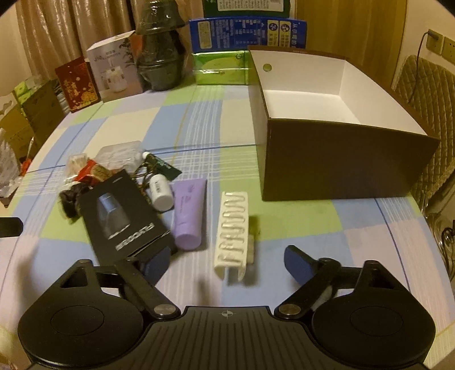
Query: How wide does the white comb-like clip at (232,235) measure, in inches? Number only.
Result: 1.1
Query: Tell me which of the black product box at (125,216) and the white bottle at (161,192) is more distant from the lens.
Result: white bottle
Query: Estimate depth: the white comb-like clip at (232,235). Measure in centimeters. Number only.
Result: 18.9
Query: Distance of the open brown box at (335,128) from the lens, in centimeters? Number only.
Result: 17.3
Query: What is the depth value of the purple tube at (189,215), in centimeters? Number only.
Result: 22.5
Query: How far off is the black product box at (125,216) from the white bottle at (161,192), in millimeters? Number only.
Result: 57
